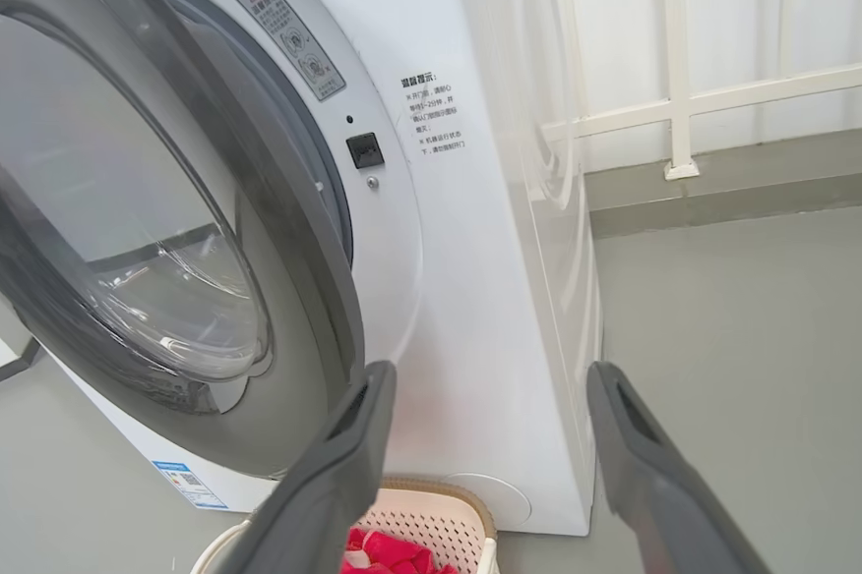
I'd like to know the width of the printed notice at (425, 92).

0.033m

